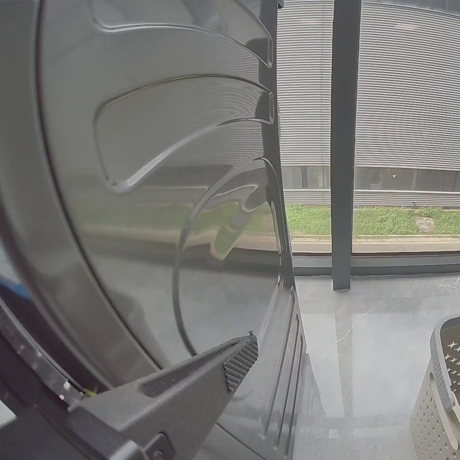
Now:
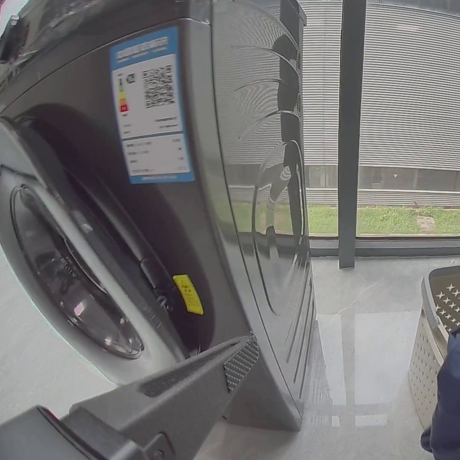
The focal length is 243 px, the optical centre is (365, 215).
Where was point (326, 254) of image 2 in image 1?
[318, 273]
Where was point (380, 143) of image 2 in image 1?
[378, 143]
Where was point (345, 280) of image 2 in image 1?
[340, 304]
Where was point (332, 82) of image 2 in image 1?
[327, 80]
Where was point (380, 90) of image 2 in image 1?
[381, 90]
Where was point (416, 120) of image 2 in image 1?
[420, 123]
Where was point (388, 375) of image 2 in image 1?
[389, 421]
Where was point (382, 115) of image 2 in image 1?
[380, 115]
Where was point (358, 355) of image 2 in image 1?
[354, 397]
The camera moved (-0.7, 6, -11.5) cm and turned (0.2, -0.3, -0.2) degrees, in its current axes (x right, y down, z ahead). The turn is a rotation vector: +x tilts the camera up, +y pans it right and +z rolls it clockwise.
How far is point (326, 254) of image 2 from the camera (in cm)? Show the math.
In image 1: (318, 273)
Lens distortion: small
Without the rotation = (318, 273) rotated by (-0.2, 0.3, 0.2) degrees = (319, 274)
Disparity in y = 274 - 254 = 20 px
Pixels from centre = 274 - 215 = 59 px
Depth = (focal length * move down - pixels from centre * move ahead) / disparity = (243 * 6 - 59 * (-11.5)) / 20 = (1458 - (-678.5)) / 20 = 2136.5 / 20 = 106.8 cm
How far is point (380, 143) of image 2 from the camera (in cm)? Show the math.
In image 1: (378, 143)
Lens distortion: small
Without the rotation = (378, 143) rotated by (-0.2, 0.3, 0.2) degrees = (380, 144)
Disparity in y = 144 - 143 = 1 px, too small to triangulate
Estimated depth: about 94.5 cm
